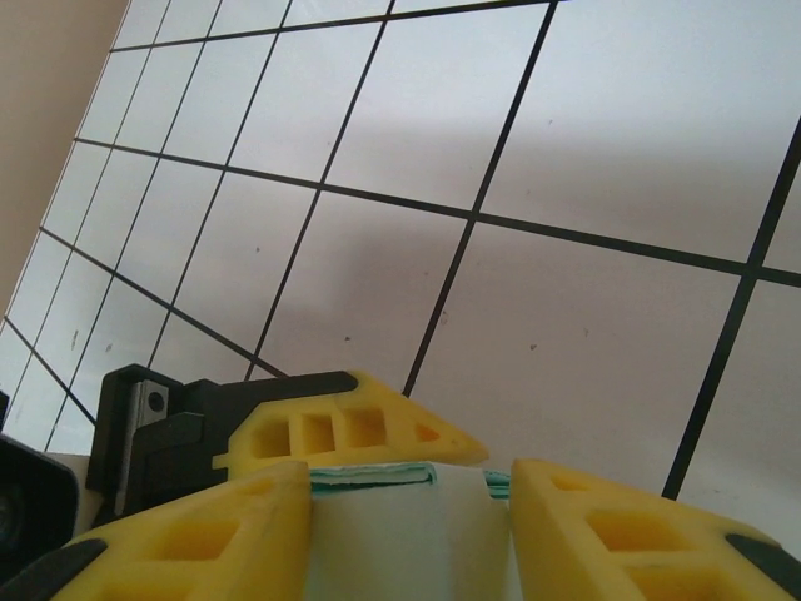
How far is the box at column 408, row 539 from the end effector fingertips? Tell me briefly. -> 1.6cm.
